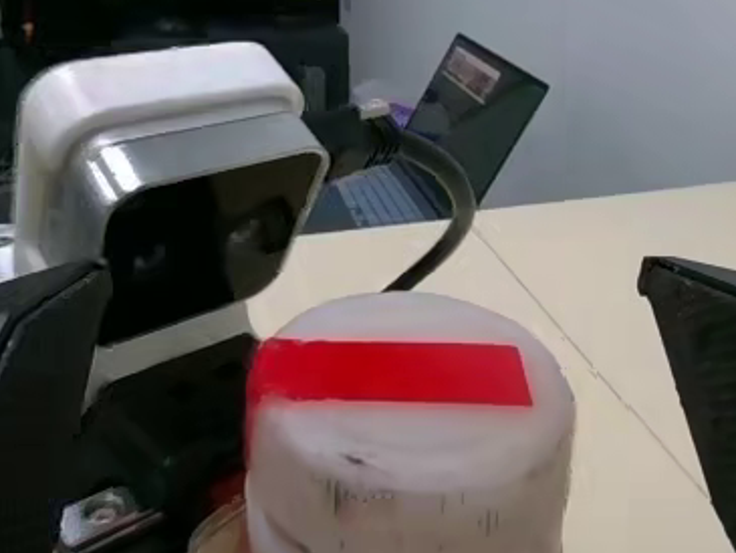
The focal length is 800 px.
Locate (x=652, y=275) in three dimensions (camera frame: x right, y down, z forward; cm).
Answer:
(3.5, 0.0, 10.2)

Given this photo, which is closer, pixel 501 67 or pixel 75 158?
pixel 75 158

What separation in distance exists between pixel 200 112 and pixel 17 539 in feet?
0.243

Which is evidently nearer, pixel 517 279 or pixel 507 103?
pixel 517 279

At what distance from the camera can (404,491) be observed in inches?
3.28

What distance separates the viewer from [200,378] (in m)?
0.152

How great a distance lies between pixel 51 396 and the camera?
80 millimetres

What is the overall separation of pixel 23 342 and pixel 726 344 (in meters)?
0.073

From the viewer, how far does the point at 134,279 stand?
12.7 cm

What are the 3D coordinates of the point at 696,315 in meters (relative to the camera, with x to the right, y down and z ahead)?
(0.037, 0.004, 0.095)

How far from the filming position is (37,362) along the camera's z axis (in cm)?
7.7

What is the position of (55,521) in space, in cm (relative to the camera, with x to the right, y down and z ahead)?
(-3.2, 2.5, 8.1)

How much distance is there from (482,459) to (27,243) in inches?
3.45

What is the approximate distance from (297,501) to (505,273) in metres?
0.575

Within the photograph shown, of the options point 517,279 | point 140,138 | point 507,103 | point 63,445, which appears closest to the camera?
point 63,445

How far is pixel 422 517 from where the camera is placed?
0.084 meters

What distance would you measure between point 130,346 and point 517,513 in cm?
8.1

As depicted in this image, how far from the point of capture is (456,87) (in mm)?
1056

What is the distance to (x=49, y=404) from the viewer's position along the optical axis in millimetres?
79

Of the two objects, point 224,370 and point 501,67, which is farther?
point 501,67

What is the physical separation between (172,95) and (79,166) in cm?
1.9

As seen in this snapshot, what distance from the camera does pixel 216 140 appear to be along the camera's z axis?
0.124 m

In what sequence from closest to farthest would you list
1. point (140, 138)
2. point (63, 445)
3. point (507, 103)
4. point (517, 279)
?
1. point (63, 445)
2. point (140, 138)
3. point (517, 279)
4. point (507, 103)
